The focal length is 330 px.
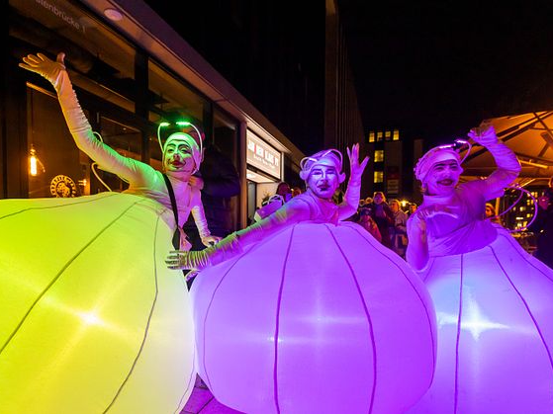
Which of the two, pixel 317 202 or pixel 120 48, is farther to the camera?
pixel 120 48

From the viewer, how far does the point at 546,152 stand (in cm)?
902

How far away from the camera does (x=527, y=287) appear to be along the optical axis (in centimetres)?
191

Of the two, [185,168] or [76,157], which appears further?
[76,157]

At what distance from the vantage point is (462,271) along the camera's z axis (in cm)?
205

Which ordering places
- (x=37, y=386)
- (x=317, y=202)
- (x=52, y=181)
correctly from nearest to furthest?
(x=37, y=386), (x=317, y=202), (x=52, y=181)

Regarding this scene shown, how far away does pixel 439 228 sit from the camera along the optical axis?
2209mm

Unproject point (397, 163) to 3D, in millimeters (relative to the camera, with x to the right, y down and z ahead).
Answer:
(19449, -7036, 53413)

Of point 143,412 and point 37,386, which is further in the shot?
point 143,412

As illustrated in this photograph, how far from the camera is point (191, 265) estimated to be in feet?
5.42

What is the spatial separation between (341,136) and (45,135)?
24079 mm

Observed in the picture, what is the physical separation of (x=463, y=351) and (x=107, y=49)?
6.20m

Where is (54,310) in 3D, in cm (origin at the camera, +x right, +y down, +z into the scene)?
(-84, 39, 121)

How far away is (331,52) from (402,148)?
115 ft

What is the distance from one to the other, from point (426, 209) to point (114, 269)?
1.94 meters

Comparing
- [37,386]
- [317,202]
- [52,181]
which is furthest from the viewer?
[52,181]

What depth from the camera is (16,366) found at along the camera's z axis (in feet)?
3.78

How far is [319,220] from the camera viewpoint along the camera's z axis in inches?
78.1

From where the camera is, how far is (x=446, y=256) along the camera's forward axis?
2.19 meters

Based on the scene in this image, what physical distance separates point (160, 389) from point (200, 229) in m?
1.45

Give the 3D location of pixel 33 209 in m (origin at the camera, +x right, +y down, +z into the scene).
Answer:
(-1.13, 0.01, 1.48)

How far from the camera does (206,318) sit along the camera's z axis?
5.22ft

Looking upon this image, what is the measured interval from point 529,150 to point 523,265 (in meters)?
8.88
